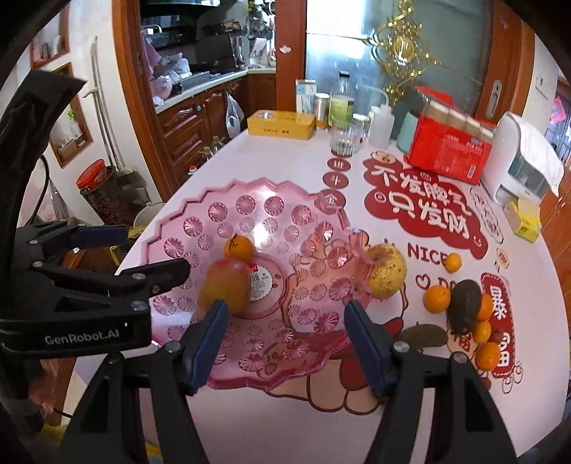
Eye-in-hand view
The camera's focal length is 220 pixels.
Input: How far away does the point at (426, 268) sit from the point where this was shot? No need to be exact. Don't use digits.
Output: Thirty centimetres
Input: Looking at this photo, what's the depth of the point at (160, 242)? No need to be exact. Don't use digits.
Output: Twenty-six centimetres
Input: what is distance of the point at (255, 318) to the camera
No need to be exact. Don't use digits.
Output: Twenty-six centimetres
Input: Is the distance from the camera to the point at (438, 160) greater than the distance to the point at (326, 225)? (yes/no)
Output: Yes
